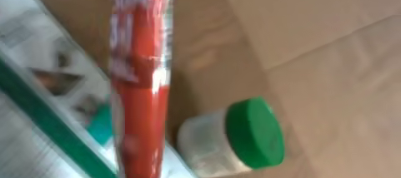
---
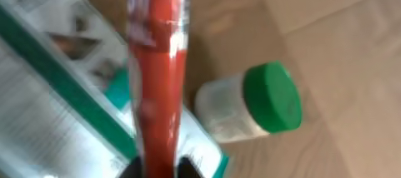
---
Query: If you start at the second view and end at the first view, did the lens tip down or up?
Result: up
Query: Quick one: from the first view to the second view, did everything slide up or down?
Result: up
